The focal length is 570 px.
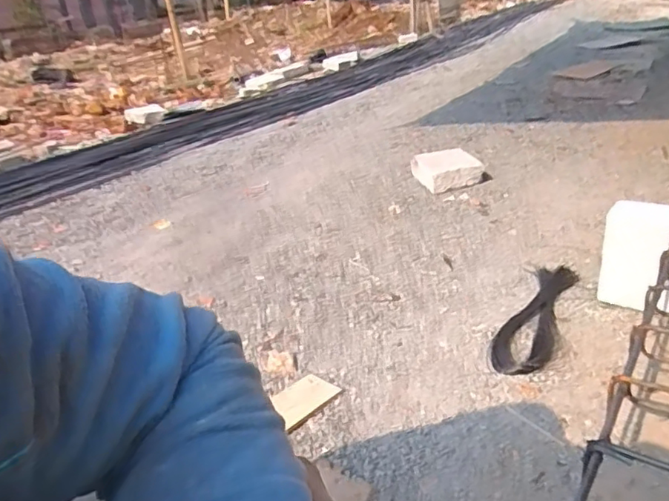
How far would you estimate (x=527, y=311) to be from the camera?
1181 mm

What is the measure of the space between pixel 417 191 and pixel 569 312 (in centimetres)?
86.4

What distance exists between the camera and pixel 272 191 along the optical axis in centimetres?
207.5

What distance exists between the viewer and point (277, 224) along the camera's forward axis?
176.0cm

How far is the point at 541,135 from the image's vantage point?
2.433 m

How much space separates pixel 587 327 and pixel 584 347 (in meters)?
0.072

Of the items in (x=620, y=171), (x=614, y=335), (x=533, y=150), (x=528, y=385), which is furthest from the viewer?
(x=533, y=150)

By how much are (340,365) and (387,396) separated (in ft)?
0.417

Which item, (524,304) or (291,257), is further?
(291,257)

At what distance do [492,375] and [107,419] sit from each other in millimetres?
890

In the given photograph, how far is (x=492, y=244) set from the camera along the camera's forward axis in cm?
152.1

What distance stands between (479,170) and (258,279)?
0.886 m

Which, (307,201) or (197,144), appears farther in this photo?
(197,144)

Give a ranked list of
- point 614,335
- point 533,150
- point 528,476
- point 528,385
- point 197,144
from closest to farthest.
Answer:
point 528,476 < point 528,385 < point 614,335 < point 533,150 < point 197,144

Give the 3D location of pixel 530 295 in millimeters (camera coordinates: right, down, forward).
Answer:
(429, 98, 1238)

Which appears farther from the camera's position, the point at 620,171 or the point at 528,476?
the point at 620,171

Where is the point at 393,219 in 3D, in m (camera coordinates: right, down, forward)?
(0.182, -0.095, 1.744)

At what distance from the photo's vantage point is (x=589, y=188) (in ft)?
5.943

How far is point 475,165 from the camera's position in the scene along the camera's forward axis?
1902mm

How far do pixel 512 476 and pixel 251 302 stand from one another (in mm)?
728

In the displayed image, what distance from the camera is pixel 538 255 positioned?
143.7 cm

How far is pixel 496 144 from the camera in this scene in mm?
2369

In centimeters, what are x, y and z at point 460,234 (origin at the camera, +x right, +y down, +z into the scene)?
(35.3, -4.5, 158.4)
